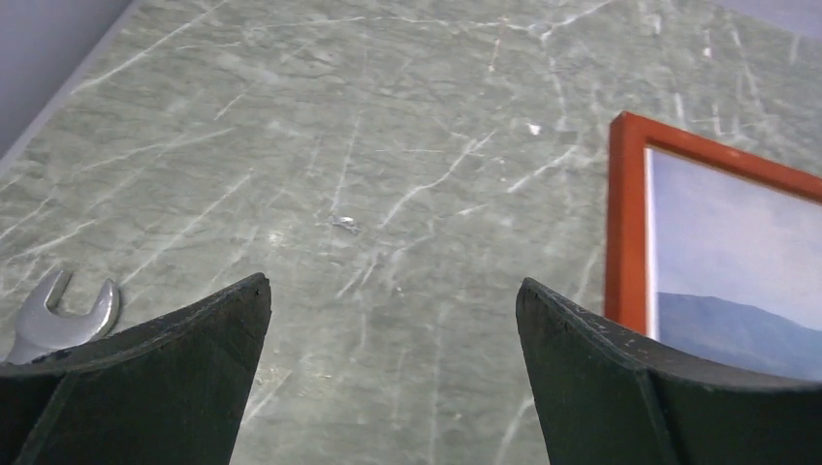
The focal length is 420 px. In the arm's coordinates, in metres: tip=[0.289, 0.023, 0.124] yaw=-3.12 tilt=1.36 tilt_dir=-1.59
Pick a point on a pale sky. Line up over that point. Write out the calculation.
Pale sky: at (738, 230)
Where the gripper would land: (360, 347)
Offset right in the image ≈ 0.304 m
Offset up in the image ≈ 0.109 m
Image right, in the arm's axes = (cos(yaw), sin(yaw)) = (cos(-3.12), sin(-3.12)) = (-1.000, -0.022)
Image up, in the arm's axes = (-sin(yaw), cos(yaw)) = (0.022, -1.000)
Move = offset right × image right + offset up × image up = 0.304 × (-1.000, -0.022) + 0.109 × (0.022, -1.000) = (-0.302, -0.116) m
Target = tip + move = (0.289, 0.023) + (-0.302, -0.116) = (-0.013, -0.093) m
Distance to move = √((-0.302)² + (-0.116)²) = 0.324 m
Lined up already (within 0.02 m)? 0.324 ≥ 0.02, so no
